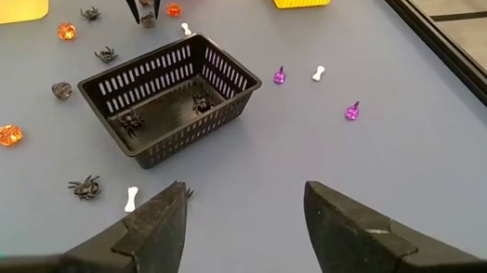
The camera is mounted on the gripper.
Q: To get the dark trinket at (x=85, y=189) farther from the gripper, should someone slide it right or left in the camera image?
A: left
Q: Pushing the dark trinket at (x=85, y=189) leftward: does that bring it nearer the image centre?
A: no
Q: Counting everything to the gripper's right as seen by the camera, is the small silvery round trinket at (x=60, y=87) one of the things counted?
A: no
